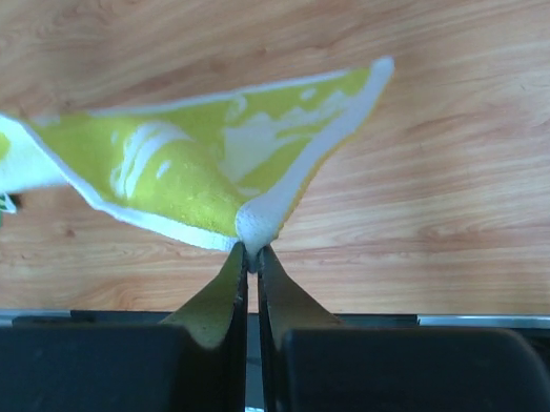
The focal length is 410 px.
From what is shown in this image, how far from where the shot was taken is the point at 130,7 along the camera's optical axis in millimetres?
416

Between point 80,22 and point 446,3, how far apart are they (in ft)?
1.27

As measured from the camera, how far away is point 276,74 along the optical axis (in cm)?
36.9

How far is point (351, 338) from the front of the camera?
1.34 inches

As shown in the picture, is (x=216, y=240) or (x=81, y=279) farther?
(x=81, y=279)

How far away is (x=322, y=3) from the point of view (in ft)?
1.10

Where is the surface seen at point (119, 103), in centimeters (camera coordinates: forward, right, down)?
(45.7, -17.9, -11.8)

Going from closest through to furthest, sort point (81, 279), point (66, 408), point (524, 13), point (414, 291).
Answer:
point (66, 408)
point (524, 13)
point (414, 291)
point (81, 279)

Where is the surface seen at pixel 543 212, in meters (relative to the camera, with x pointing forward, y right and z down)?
(0.311, 0.201, 0.005)

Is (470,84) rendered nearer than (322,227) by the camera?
Yes

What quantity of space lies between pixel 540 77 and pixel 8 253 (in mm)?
724

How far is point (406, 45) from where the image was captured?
0.32 meters

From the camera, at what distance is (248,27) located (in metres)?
0.37

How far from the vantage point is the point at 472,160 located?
32.2 cm

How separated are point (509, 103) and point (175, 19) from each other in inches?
12.23

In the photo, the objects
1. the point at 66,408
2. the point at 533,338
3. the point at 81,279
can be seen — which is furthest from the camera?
the point at 81,279

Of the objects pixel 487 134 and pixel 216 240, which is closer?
pixel 216 240

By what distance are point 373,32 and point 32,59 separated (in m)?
0.43

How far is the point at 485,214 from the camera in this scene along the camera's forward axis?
328mm

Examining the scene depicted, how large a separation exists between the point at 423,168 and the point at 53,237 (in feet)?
1.66

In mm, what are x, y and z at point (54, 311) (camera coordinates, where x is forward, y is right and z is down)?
(621, -344, 165)

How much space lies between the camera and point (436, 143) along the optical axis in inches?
12.95

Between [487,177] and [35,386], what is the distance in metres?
0.34
